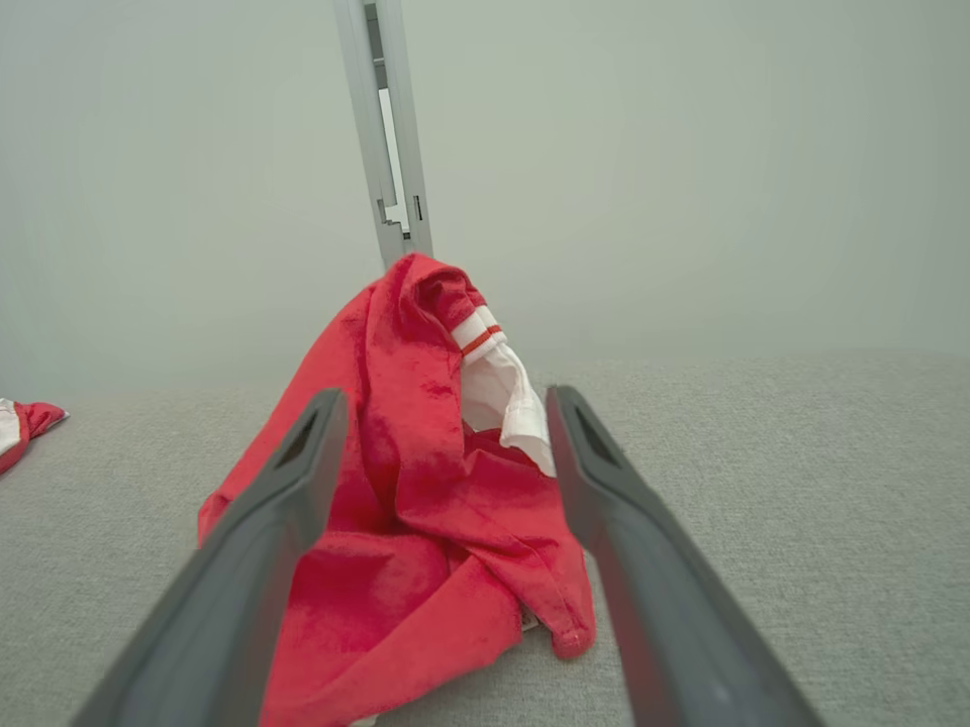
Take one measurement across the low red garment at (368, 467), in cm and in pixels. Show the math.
Real size ≈ 15.1 cm
Endpoints: (327, 327), (434, 686)
Apparent size = √((434 − 327)² + (686 − 327)²) = 375 px
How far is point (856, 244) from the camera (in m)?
0.641
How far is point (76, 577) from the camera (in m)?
0.297
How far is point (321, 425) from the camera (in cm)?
9.6
